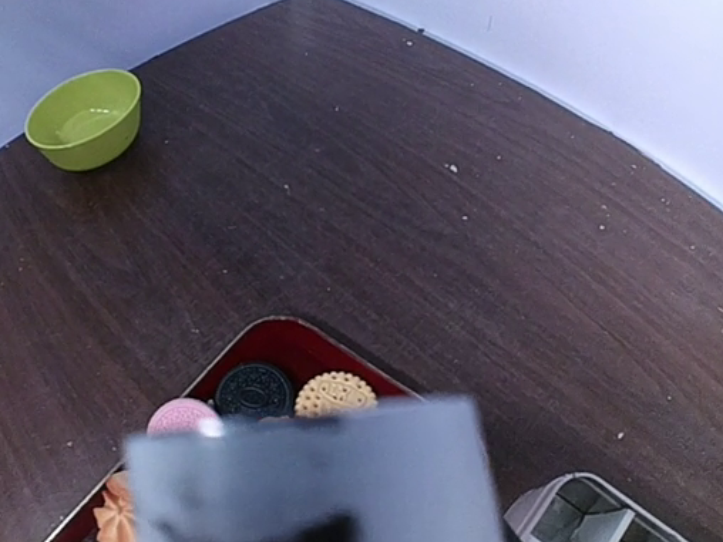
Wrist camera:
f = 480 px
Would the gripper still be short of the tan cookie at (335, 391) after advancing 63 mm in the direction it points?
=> yes
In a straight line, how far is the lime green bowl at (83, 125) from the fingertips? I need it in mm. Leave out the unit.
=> 444
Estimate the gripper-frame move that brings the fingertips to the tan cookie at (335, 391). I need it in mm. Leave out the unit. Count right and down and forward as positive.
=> -16, 101, 148
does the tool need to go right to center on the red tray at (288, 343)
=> no
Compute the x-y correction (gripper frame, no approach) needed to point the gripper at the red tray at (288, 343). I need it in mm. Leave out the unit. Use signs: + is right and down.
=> -47, 89
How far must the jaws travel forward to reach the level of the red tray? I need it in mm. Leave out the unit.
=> 179
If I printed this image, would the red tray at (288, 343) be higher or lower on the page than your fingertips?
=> higher
